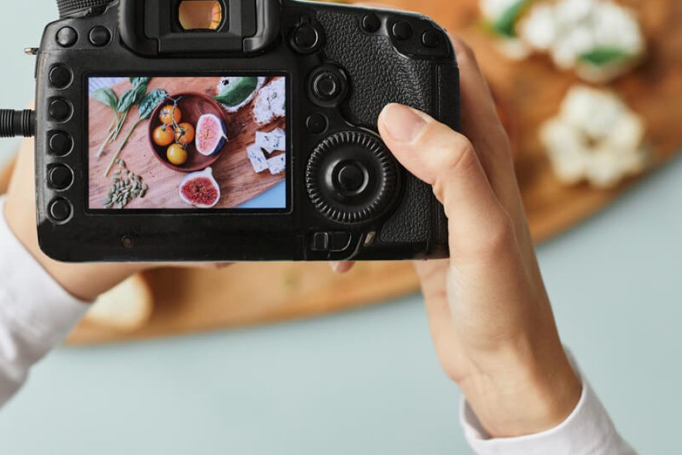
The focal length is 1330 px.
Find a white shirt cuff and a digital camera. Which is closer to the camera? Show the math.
White shirt cuff: at (16, 279), depth: about 55.7 cm
Digital camera: at (230, 116), depth: about 47.1 cm
Comparison: 47.1 < 55.7
Closer to the camera: digital camera
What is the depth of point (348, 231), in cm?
47.6
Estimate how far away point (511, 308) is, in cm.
48.9
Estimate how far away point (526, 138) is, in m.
0.744
